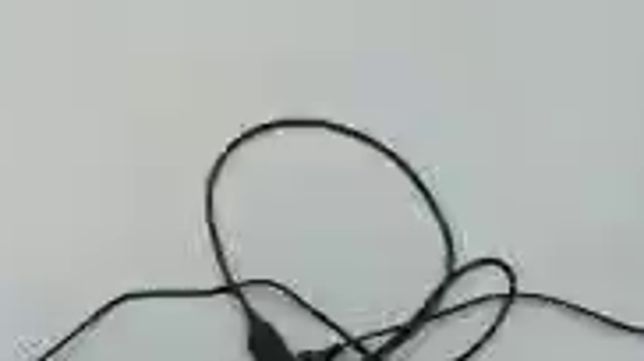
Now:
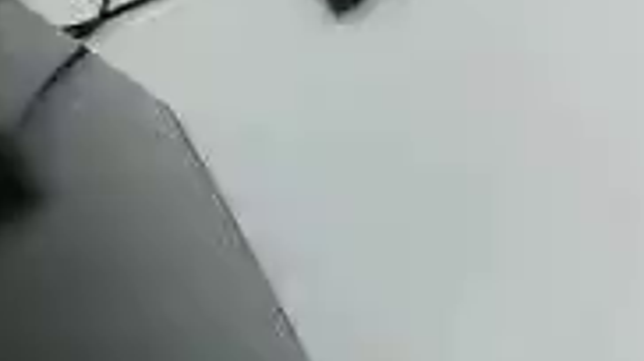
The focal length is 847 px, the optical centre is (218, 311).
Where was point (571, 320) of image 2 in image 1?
out of view
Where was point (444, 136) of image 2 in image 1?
out of view
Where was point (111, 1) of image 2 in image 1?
out of view
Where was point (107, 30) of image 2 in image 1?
out of view
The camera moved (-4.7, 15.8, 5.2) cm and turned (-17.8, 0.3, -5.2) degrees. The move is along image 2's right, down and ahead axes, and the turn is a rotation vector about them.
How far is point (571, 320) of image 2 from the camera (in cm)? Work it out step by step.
Same point in image 1: out of view, so can't triangulate
Estimated depth ≈ 89.7 cm
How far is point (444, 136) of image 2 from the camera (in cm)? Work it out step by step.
Same point in image 1: out of view, so can't triangulate
Estimated depth ≈ 92.3 cm
